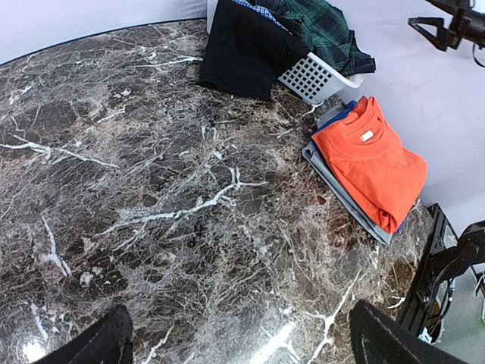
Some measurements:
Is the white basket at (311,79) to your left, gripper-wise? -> no
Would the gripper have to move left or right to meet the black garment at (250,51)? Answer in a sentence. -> To line up with the black garment at (250,51), the gripper must shift right.
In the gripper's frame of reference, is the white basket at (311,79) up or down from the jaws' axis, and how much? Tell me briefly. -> Shift 0.083 m up.
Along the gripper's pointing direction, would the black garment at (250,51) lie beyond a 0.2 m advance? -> yes
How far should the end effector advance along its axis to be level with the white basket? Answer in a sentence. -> The fingertips would draw level with the white basket after a forward move of 0.406 m.
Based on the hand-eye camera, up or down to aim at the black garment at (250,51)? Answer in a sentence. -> For the jaws to point directly at the black garment at (250,51), the camera frame direction is up.
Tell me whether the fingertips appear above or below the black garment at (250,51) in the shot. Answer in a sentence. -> The fingertips appear below the black garment at (250,51) in the shot.
